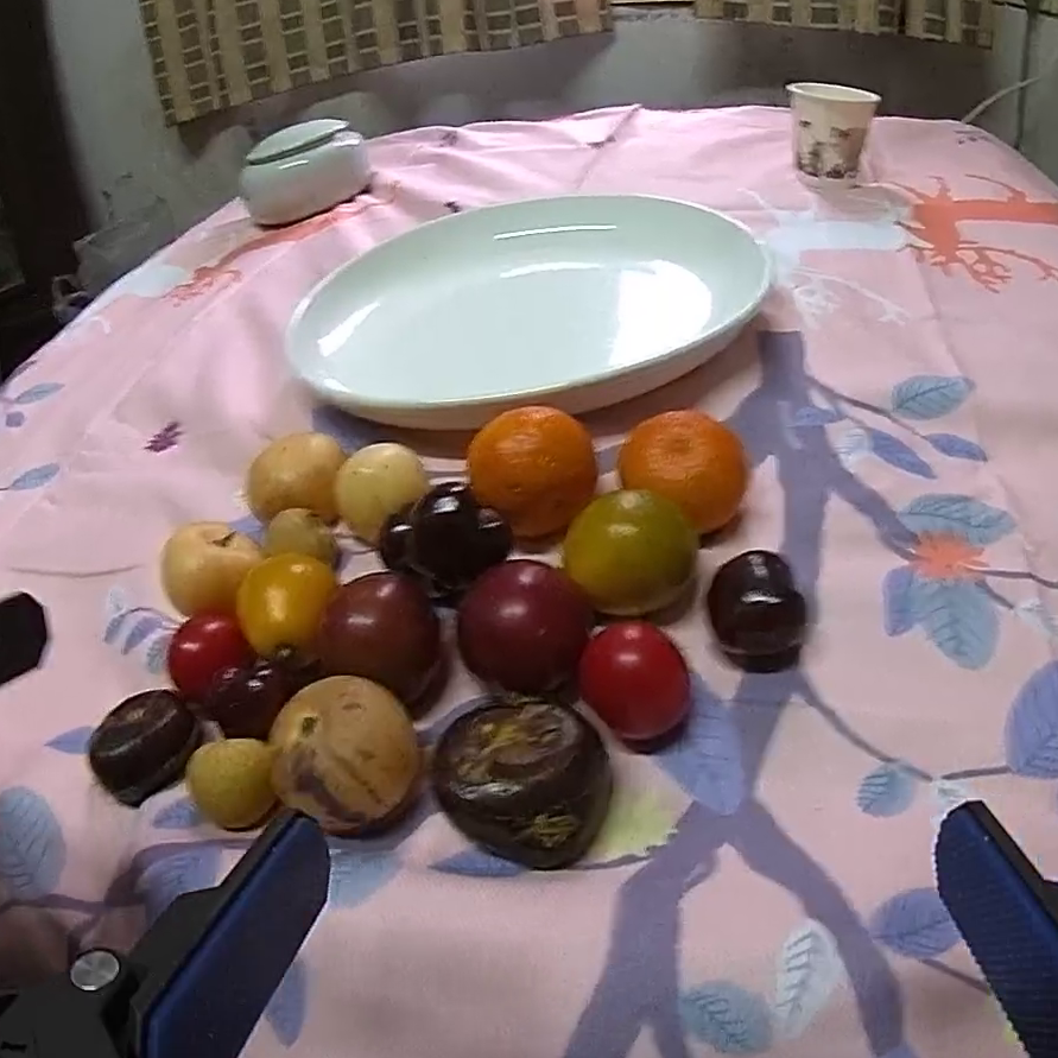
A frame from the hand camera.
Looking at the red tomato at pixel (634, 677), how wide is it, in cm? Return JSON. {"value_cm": 3.3}
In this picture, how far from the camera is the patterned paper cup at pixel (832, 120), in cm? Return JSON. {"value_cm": 46.1}
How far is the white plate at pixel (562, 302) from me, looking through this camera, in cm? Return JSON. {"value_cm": 37.8}
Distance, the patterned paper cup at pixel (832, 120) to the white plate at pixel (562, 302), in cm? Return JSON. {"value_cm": 29.6}
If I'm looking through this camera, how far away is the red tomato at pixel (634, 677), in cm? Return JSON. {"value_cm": 19.0}
